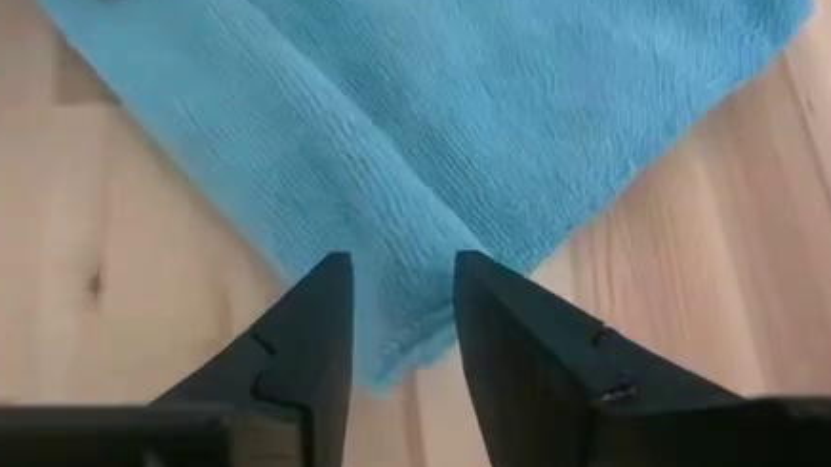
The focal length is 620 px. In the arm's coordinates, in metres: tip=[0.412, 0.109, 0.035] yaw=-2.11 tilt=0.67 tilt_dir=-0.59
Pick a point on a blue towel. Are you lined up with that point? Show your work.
Blue towel: pixel (469, 8)
Where the gripper would land if lowered vertically: (383, 292)
Error right in the image ≈ 0.026 m
Error up in the image ≈ 0.079 m
Image right, in the arm's axes = (cos(yaw), sin(yaw)) = (cos(-2.11), sin(-2.11)) = (-0.513, -0.858)
Image up, in the arm's axes = (-sin(yaw), cos(yaw)) = (0.858, -0.513)
Move = error right × image right + error up × image up = 0.026 × (-0.513, -0.858) + 0.079 × (0.858, -0.513) = (0.054, -0.063) m
Target = tip + move = (0.412, 0.109) + (0.054, -0.063) = (0.466, 0.046) m
Length of the move = √(0.054² + (-0.063)²) = 0.083 m
Lined up (within 0.02 m)? 0.083 ≥ 0.02, so no
